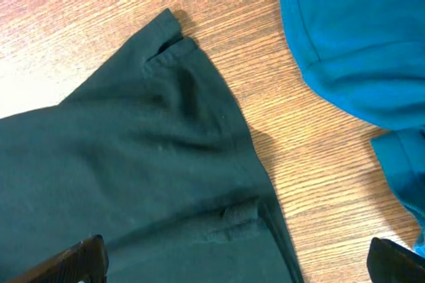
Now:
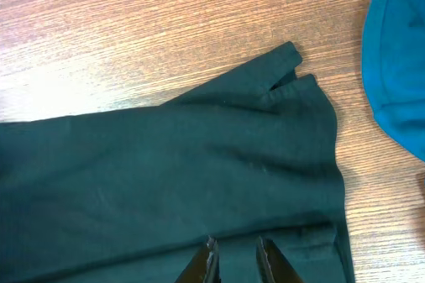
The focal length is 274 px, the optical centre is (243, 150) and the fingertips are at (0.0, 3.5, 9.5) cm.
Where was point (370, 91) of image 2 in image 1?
[295, 50]
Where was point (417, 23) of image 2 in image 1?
out of view
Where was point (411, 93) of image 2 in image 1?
[341, 45]
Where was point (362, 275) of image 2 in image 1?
[316, 254]
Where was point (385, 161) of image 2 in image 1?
[325, 126]
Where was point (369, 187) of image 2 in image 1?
[311, 157]
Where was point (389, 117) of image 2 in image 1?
[319, 76]
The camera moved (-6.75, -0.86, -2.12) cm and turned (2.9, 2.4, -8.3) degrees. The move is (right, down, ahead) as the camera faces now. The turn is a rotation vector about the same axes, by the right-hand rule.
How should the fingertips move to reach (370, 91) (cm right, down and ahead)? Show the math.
In image 1: (295, 50)
Lens distortion: small
Corrected for the turn = (295, 50) rotated by (-2.9, -2.4, 8.3) degrees = (295, 74)
Shift in x = 295 - 370 = -75 px
Pixels from centre = 295 - 243 = 52 px
Depth = (focal length * move right - pixels from centre * move ahead) / shift = (274 * (-6.75) - 52 * (-2.12)) / (-75) = (-1849.5 - (-110.24)) / (-75) = -1739.26 / (-75) = 23.2 cm
Right of the camera ~ 10.9 cm
Down from the camera ~ -5.1 cm
From the fingertips = (right, down, depth) - fingertips = (10.9, -5.1, 23.2) - (0.0, 3.5, 9.5) = (10.9, -8.6, 13.7) cm
Between the fingers? no
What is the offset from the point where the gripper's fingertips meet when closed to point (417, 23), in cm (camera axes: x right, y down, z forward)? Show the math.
In image 1: out of view, so can't triangulate
Depth by eye ~ 21.5 cm
Right of the camera ~ 13.8 cm
Down from the camera ~ -10.1 cm
From the fingertips = (right, down, depth) - fingertips = (13.8, -10.1, 21.5) - (0.0, 3.5, 9.5) = (13.8, -13.6, 12.0) cm
Between the fingers? no
